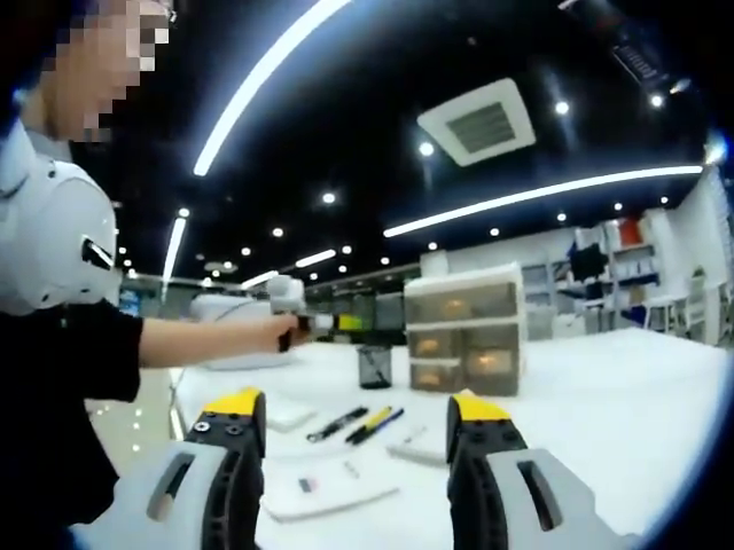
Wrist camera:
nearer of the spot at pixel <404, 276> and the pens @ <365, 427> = pens @ <365, 427>
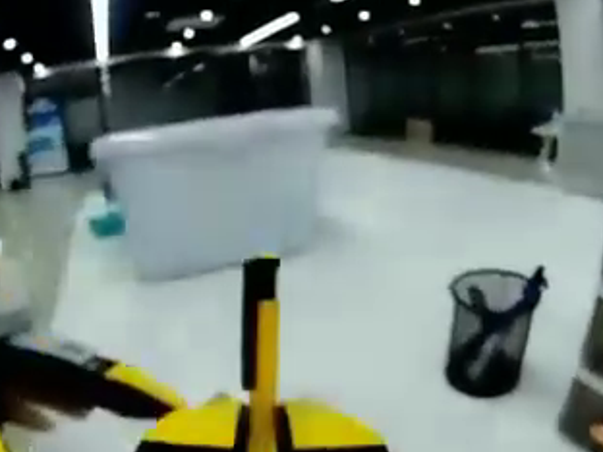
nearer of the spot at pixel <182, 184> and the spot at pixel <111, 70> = spot at pixel <182, 184>
